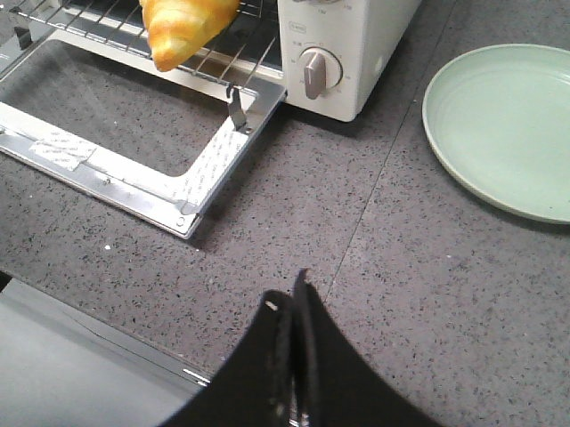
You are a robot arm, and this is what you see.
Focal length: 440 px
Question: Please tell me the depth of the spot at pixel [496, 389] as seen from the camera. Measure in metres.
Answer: 0.286 metres

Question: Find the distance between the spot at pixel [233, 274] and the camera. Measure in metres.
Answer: 0.338 metres

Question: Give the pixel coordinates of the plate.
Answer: [504, 124]

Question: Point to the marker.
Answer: No marker visible

